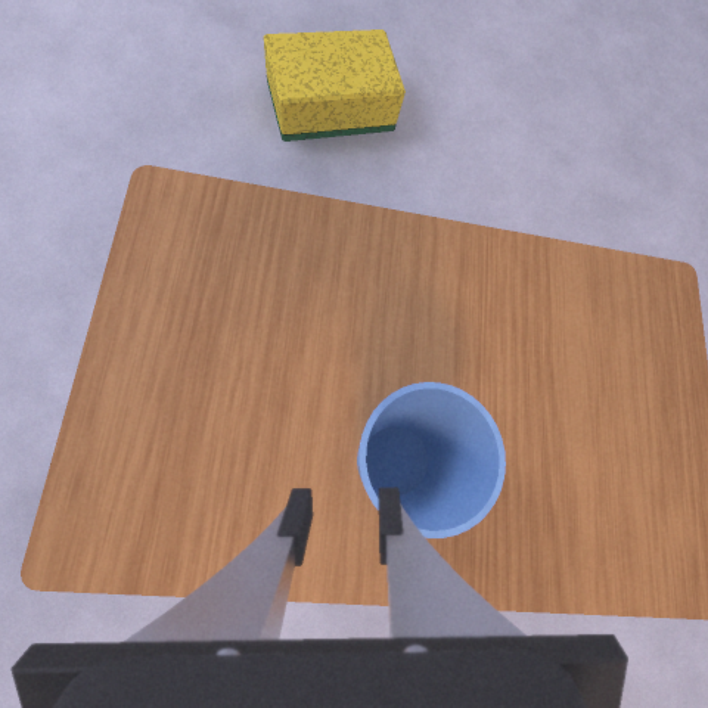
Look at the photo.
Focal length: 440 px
> Suppose you drive the end effector forward by 4 cm. Would you still come up short of the cup at pixel [434, 457]? Yes or no?
Yes
> What's the planar correction from the current tool axis to the spot at pixel [5, 103] in centimetres?
Left by 23.1 cm; up by 17.1 cm
> What is the sponge at pixel [332, 83]'s position relative to the fingertips, in the tool frame in centimetres?
Left by 1.7 cm; up by 18.6 cm; forward by 19.9 cm
> The spot at pixel [5, 103]: how far in front of the fingers, along the direction the hand points in centimetres?
Around 19.2 cm
> Determine the axial distance between the fingertips and the spot at pixel [146, 427]. I need it in centimetres.
Around 10.6 cm
> To get my fingers lined up with the cup at pixel [434, 457], which way and how far do I move sideways in centimetres?
Right by 4.6 cm
> What is the lateral distance, with direction, from the gripper tips to the spot at pixel [146, 427] in centimetres?
Left by 12.1 cm
